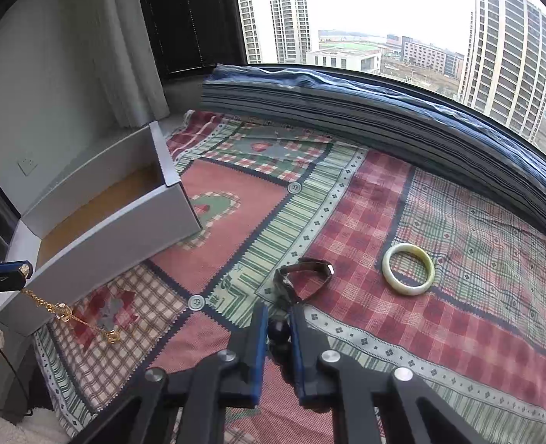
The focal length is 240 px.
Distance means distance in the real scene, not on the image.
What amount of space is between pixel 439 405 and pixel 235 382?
68 millimetres

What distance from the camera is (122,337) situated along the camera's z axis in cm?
25.5

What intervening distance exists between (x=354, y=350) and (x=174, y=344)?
21.5 cm

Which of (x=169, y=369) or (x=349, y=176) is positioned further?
(x=349, y=176)

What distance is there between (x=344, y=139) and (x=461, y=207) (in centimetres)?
28.1

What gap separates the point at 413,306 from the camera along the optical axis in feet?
0.798

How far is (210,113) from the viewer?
0.627 meters

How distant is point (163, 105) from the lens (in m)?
0.769

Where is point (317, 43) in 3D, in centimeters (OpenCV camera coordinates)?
(12.0, -50.8, 52.5)

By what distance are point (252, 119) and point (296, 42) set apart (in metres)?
0.287

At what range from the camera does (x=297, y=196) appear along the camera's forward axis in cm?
39.4

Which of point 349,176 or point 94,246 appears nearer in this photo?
point 94,246

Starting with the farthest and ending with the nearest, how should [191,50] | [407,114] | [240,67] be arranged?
[191,50]
[240,67]
[407,114]

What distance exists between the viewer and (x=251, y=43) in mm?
622

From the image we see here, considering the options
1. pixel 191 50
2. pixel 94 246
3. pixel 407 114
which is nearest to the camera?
pixel 94 246

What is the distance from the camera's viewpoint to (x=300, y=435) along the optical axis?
0.548ft

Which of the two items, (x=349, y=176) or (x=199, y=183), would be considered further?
(x=199, y=183)

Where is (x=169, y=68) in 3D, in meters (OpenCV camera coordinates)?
(-0.472, -0.717, 0.850)

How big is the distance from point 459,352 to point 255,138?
22.19 inches

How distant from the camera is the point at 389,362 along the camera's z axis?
20.4 cm

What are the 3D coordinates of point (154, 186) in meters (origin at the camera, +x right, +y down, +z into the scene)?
(-0.258, -0.082, 0.470)

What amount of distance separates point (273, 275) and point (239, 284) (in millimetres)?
46

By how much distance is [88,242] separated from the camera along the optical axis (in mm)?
262
